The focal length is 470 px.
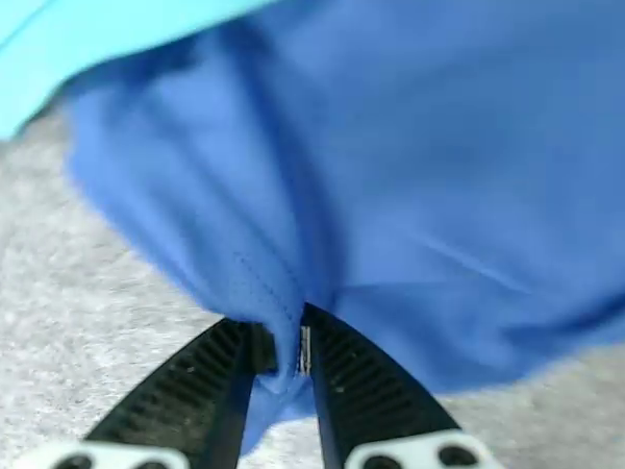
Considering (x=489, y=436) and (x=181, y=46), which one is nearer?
(x=181, y=46)

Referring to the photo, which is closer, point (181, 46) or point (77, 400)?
point (181, 46)

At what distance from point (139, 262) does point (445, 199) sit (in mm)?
109

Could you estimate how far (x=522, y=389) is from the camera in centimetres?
21.6

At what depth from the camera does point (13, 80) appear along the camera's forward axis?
4.26 inches

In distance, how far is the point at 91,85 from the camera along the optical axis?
0.432 ft

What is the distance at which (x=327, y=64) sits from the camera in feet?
0.449

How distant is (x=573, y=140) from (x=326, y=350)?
0.108 meters

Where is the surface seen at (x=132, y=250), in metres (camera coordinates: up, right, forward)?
(-0.006, -0.064, 0.168)

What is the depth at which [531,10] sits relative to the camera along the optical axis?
132mm

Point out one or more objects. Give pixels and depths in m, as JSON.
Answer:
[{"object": "blue shirt", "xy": [427, 188], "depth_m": 0.155}]

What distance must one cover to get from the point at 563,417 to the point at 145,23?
0.239 metres

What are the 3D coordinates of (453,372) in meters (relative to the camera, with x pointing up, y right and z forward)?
(-0.050, 0.052, 0.177)

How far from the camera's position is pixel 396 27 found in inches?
5.20

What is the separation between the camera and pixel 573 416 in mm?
228

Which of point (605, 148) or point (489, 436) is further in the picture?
point (489, 436)

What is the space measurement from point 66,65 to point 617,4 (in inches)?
5.70

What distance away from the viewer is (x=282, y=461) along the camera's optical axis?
236 millimetres
